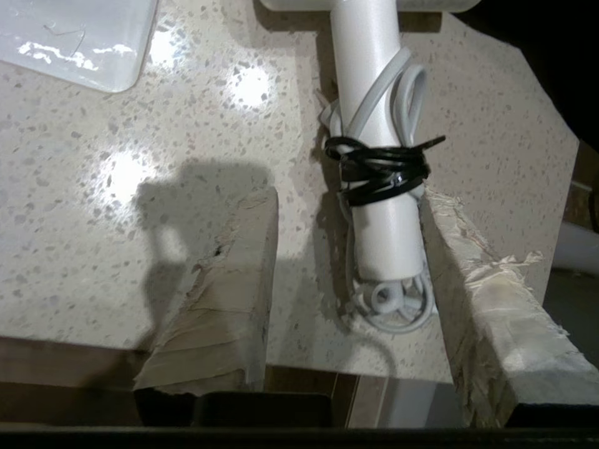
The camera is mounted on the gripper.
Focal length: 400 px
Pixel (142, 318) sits 22 centimetres from the camera.
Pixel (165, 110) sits 22 centimetres from the camera.
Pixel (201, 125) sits 22 centimetres from the camera.
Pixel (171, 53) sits 22 centimetres from the camera.
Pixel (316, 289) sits 25 centimetres from the camera.
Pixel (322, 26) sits 24 centimetres from the camera.
